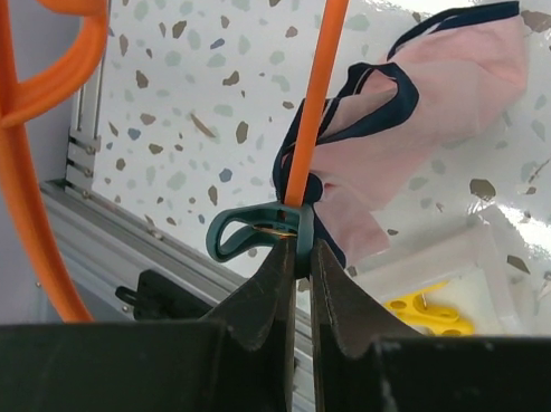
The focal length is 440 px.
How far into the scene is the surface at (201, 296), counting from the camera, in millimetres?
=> Roughly 459 mm
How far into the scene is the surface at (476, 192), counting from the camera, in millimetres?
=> Roughly 306 mm
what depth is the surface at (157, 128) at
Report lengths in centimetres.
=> Roughly 45 cm
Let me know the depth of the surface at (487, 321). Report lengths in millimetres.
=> Roughly 321 mm
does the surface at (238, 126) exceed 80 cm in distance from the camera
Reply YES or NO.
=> NO
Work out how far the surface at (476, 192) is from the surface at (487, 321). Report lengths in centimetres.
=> Roughly 10 cm
